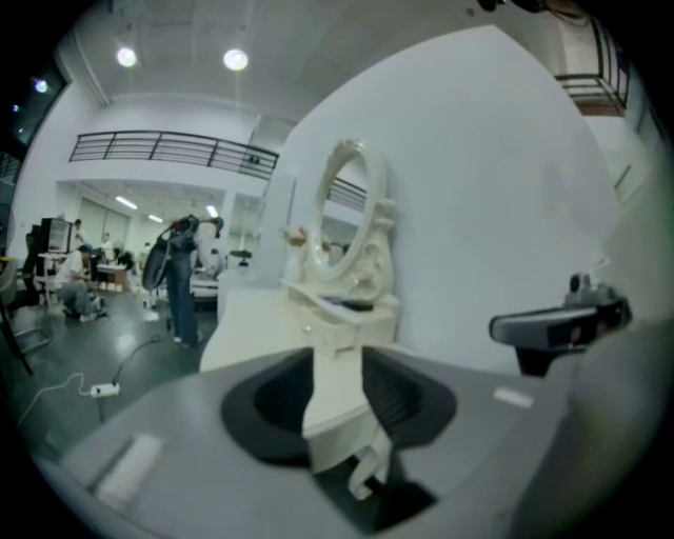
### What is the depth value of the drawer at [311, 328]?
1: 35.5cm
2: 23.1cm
1

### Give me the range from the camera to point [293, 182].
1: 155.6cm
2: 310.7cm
1

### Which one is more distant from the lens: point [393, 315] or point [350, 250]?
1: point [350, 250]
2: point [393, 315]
1

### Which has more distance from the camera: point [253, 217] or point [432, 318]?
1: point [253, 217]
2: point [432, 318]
1

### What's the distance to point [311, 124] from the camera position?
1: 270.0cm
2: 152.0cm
2

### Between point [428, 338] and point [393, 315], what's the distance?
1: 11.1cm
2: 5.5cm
1

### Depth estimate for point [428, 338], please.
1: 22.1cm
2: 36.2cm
2

